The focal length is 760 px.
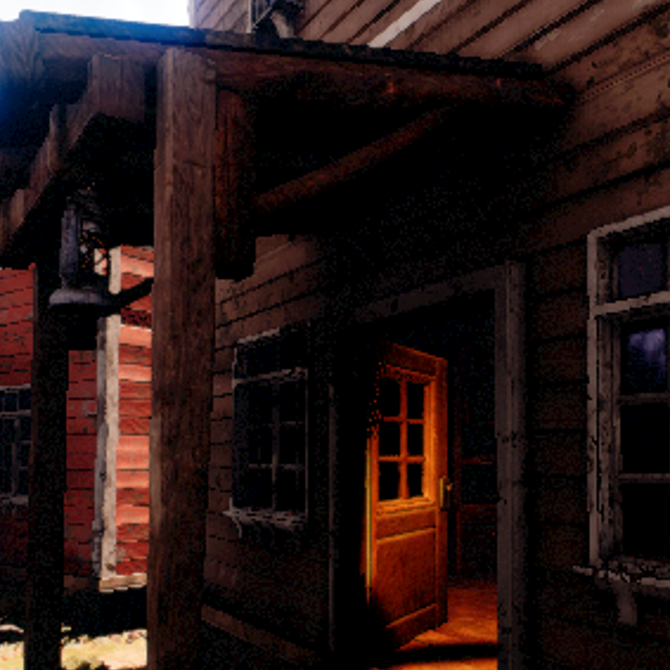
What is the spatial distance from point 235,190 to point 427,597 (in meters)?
4.12

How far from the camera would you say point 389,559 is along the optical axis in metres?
5.20

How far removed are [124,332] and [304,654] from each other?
5364mm

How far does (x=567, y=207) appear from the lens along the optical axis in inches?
138

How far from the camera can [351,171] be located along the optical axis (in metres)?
2.91

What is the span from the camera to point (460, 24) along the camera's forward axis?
4.37 metres

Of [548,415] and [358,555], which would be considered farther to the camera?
[358,555]

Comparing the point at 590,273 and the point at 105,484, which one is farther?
the point at 105,484

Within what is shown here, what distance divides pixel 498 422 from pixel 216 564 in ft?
13.5

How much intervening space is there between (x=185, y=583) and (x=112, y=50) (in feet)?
5.66

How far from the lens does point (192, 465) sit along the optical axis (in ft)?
7.95

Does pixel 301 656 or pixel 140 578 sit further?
pixel 140 578

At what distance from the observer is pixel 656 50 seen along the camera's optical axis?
3.17 m

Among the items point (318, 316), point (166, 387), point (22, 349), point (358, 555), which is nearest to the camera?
point (166, 387)

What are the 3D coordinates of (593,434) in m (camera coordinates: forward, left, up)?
(3.16, -1.13, -0.44)

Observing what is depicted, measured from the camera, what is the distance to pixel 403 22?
15.9ft

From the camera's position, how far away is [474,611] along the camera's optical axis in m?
6.39

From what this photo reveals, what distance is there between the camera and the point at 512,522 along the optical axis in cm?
346

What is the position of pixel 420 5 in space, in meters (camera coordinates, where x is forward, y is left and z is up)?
(4.71, -0.53, 1.92)

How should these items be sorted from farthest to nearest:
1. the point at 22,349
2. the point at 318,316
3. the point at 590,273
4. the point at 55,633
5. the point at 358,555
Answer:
the point at 22,349 → the point at 318,316 → the point at 358,555 → the point at 55,633 → the point at 590,273

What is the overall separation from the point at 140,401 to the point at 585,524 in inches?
283

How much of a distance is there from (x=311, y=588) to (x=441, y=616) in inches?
52.4

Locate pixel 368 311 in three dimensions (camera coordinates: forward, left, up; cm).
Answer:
(472, -22, 12)
